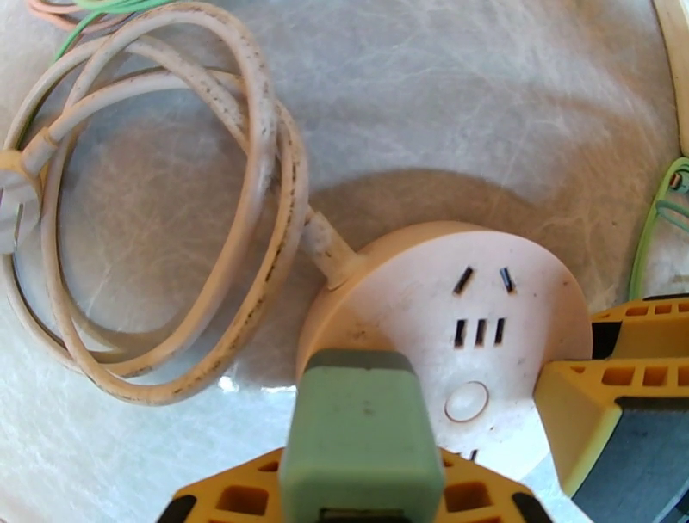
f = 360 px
Input: Taking depth into account, what's the distance between the spot at [407, 378] and the spot at [463, 107]? Roughly is fine.
Output: 4 inches
Input: What is the distance between the camera and the spot at [366, 304]? Roughly is fine.
Output: 3 inches
Input: Do you have the green plug in sight?
Output: yep
